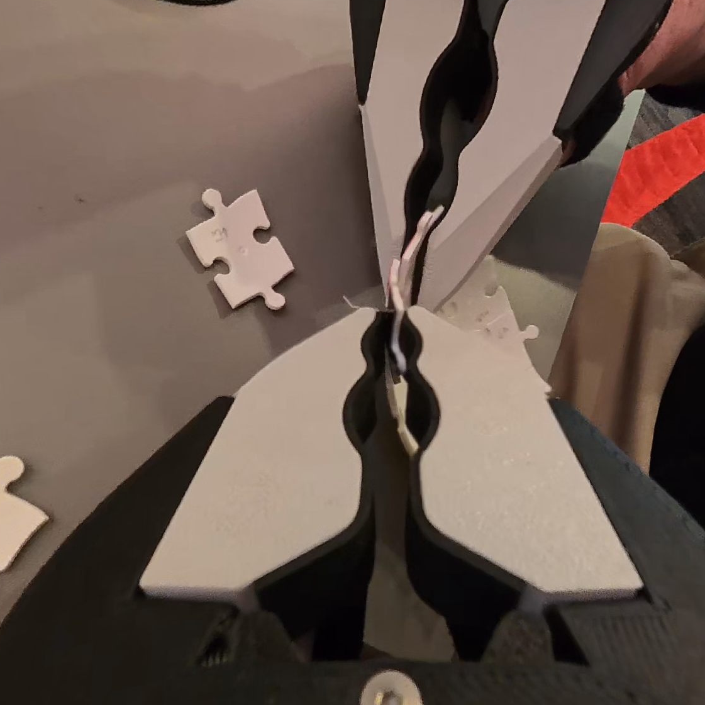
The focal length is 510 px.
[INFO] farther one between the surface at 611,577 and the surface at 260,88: surface at 260,88
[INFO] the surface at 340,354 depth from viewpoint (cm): 11
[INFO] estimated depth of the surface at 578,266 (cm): 25
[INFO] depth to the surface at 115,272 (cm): 14
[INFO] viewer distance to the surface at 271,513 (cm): 7
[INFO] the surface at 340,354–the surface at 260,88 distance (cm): 12
